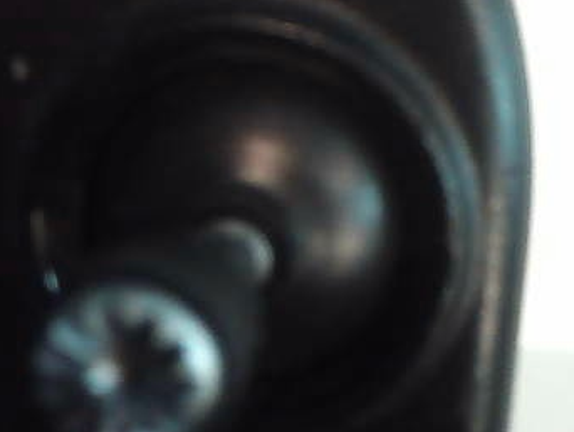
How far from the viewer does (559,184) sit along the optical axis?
0.090 meters

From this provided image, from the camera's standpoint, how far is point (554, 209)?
3.59 inches

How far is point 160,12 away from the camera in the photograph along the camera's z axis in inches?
2.79

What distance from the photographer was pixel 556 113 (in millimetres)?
87

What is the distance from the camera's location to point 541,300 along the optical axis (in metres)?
0.096
